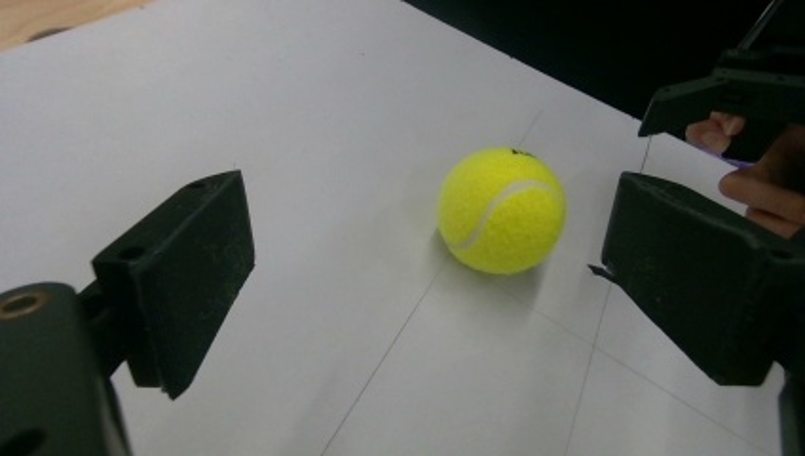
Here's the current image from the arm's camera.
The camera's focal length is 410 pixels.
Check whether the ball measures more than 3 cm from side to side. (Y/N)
Y

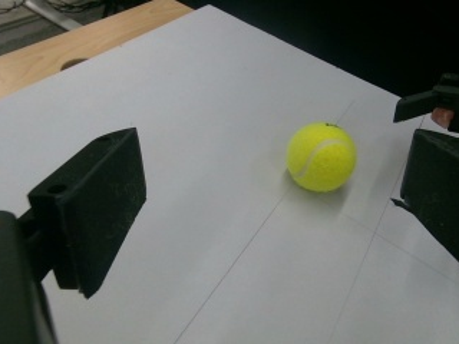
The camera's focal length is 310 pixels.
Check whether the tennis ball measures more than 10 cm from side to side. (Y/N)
N

